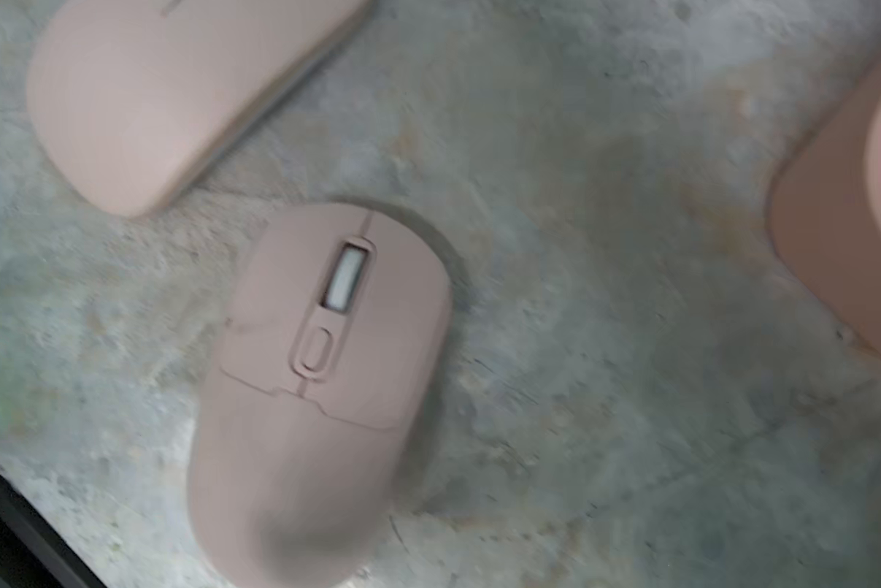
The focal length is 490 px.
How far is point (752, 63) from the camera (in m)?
0.152
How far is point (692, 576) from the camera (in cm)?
15.4
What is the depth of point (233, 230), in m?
0.157
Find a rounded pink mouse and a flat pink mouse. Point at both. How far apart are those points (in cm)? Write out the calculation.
Rounded pink mouse: pixel (320, 396), depth ≈ 12.3 cm
Flat pink mouse: pixel (199, 54), depth ≈ 13.5 cm
Offset across the image ≈ 9.3 cm
Depth offset = 13.5 − 12.3 = 1.2 cm
Distance = √(offset across the image² + depth offset²) = √(9.3² + 1.2²) = 9.4 cm
